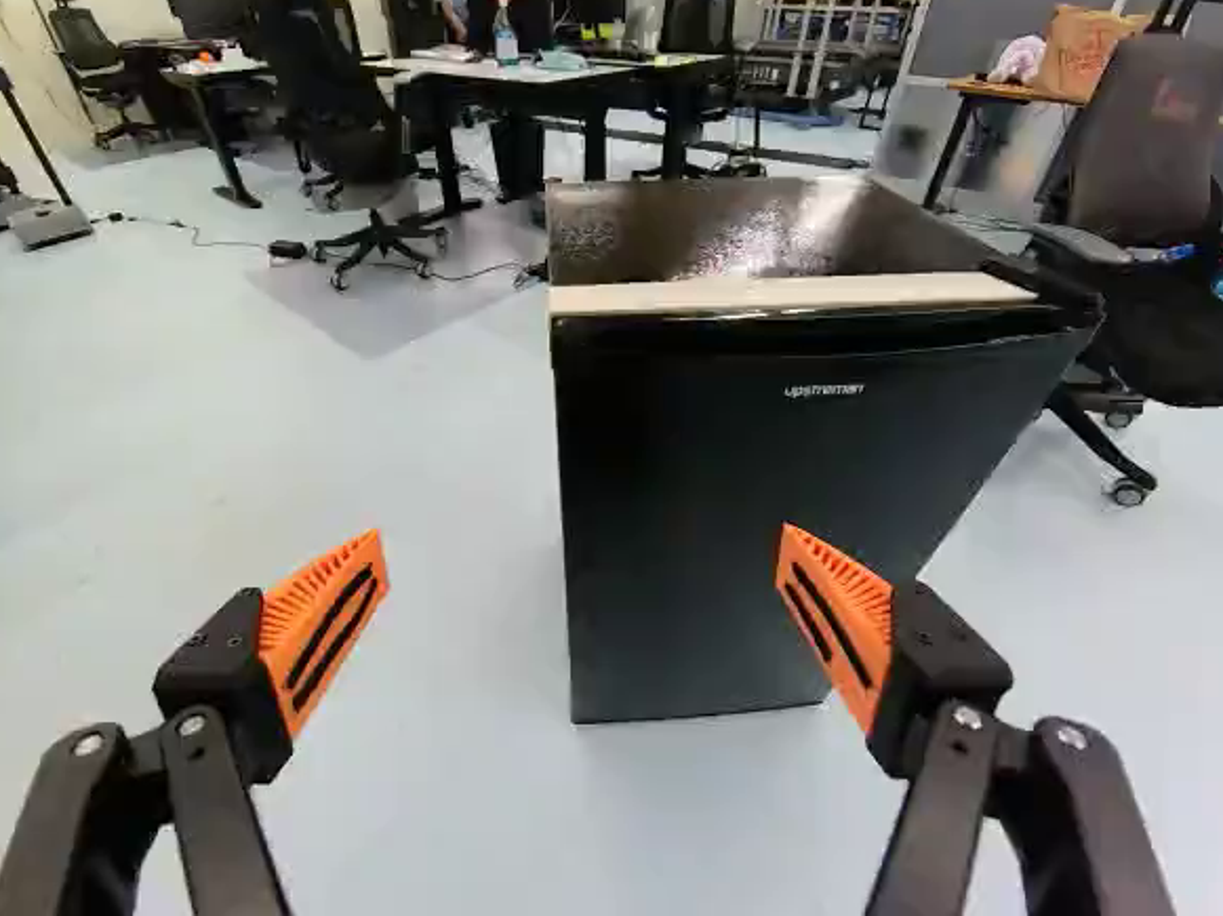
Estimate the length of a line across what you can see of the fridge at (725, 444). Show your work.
True size ≈ 46.2 cm
Edges: (559, 453), (1025, 429)
Apparent size = √((1025 - 559)² + (453 - 429)²) = 467 px
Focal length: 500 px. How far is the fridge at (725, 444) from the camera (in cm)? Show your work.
Distance from the camera = focal length · true size / apparent size = 500 · 46.2 / 467 = 49.5 cm
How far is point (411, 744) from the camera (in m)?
0.867
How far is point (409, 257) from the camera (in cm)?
232.0
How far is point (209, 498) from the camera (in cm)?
130.7
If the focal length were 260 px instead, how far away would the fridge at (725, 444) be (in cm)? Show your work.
Distance from the camera = focal length · true size / apparent size = 260 · 46.2 / 467 = 25.7 cm
